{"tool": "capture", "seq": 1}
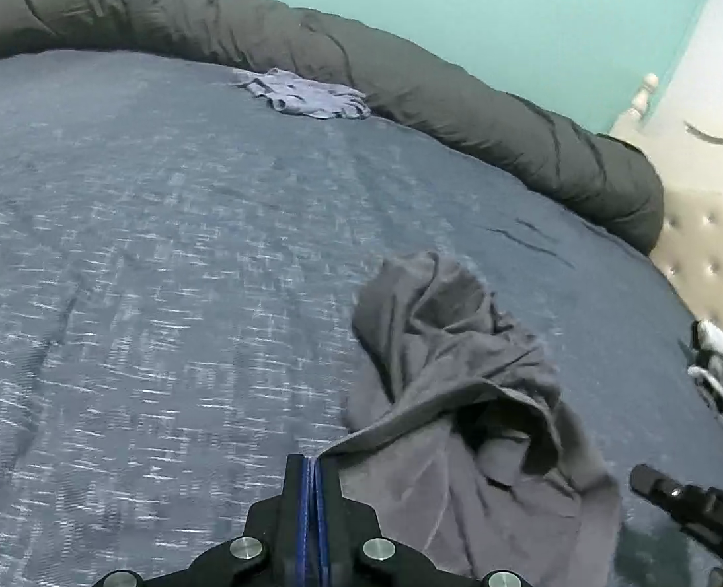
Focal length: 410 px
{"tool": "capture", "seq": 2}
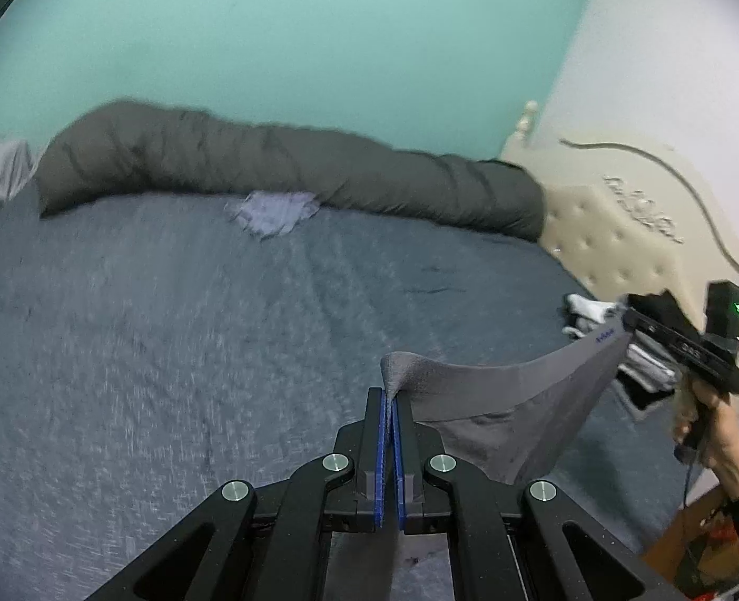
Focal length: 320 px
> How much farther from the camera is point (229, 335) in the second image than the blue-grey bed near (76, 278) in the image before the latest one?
28.8 cm
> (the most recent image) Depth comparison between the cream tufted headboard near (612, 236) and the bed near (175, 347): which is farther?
The cream tufted headboard
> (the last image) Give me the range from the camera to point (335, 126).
105.7 cm
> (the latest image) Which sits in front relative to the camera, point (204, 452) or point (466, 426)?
Point (466, 426)
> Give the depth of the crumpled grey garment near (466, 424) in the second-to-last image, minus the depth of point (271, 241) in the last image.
-49.9 cm
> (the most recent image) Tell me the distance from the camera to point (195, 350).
42.3 cm
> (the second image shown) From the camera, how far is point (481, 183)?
103.8 cm
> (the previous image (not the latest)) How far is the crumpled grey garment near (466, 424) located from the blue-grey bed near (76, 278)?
21.8 cm
